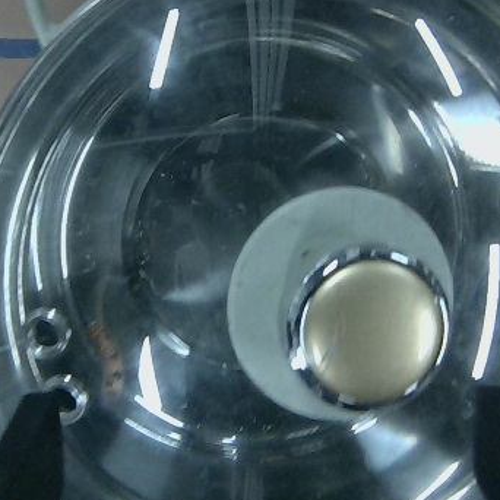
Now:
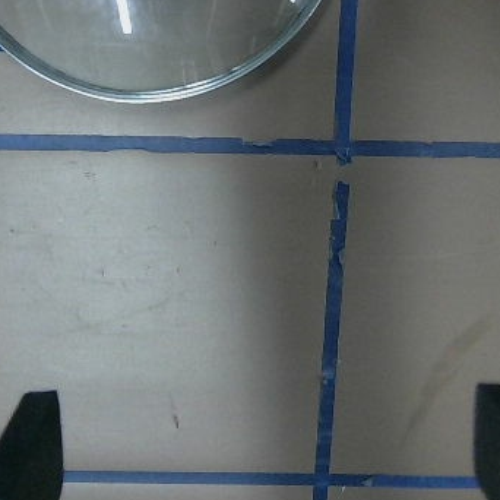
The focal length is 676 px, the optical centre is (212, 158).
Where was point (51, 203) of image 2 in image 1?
out of view
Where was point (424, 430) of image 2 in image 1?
out of view
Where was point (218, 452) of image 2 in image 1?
out of view
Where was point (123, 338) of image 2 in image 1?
out of view
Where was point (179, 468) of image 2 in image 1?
out of view
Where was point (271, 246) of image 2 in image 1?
out of view
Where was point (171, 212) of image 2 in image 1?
out of view
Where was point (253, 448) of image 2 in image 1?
out of view
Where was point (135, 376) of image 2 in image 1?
out of view
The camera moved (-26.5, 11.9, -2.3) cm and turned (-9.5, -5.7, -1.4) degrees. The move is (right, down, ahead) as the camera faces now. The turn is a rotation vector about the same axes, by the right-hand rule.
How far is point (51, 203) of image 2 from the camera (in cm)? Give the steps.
Same point in image 1: out of view, so can't triangulate
Depth by eye ≈ 42.8 cm
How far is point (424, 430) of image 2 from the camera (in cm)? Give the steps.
Same point in image 1: out of view, so can't triangulate
Depth by eye ≈ 46.4 cm
